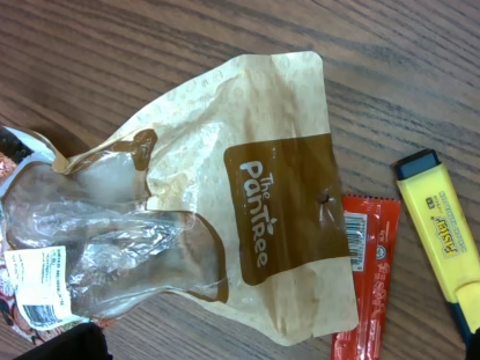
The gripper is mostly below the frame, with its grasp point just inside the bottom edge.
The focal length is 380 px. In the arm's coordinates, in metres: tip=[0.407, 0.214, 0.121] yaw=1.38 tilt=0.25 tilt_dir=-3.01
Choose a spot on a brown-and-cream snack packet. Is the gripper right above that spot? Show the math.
Brown-and-cream snack packet: pixel (193, 210)
Spot straight below the gripper: (306, 233)
Gap right in the picture ≈ -0.058 m
Gap up in the picture ≈ 0.013 m
Picture right, in the arm's axes = (cos(yaw), sin(yaw)) = (cos(1.38), sin(1.38)) = (0.190, 0.982)
Picture up, in the arm's axes = (-sin(yaw), cos(yaw)) = (-0.982, 0.190)
Move = gap right × picture right + gap up × picture up = -0.058 × (0.190, 0.982) + 0.013 × (-0.982, 0.190) = (-0.024, -0.054) m
Goal = tip + move = (0.407, 0.214) + (-0.024, -0.054) = (0.383, 0.160) m
Distance to move = √((-0.024)² + (-0.054)²) = 0.059 m
Lined up (within 0.02 m)? 0.059 ≥ 0.02, so no
